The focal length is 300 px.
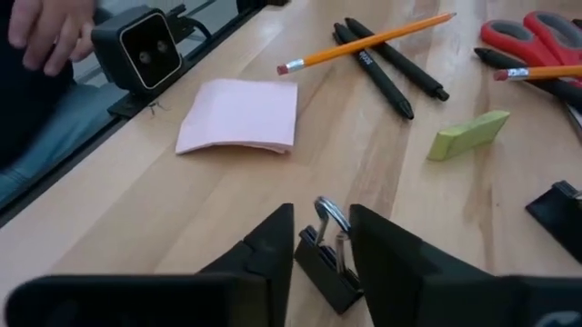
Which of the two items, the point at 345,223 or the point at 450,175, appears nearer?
the point at 345,223

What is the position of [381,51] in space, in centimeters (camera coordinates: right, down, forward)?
(7.6, -9.6, 24.8)

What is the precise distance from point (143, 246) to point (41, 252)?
51 mm

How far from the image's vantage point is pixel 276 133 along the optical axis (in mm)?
181

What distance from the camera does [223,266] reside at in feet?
0.201

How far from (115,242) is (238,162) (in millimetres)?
76

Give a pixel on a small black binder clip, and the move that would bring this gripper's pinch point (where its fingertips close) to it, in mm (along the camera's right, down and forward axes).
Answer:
(326, 257), offset (4, 20, 12)

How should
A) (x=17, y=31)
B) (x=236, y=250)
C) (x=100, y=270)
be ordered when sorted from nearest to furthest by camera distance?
(x=236, y=250) → (x=100, y=270) → (x=17, y=31)

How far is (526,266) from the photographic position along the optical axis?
0.425ft

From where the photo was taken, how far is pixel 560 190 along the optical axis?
13.5 cm

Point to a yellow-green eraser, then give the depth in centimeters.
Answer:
(469,133), 16.2 centimeters

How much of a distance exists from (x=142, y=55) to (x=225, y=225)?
13.9 cm

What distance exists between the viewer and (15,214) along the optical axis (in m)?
0.159

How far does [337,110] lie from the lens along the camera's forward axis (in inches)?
8.08

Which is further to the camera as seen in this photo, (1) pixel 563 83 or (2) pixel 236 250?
(1) pixel 563 83

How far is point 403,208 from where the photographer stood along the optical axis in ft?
0.498

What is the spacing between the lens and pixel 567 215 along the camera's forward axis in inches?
5.21

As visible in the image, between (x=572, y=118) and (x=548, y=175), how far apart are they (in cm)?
6.0

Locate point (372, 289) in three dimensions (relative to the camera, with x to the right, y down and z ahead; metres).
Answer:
(0.022, 0.035, 0.081)
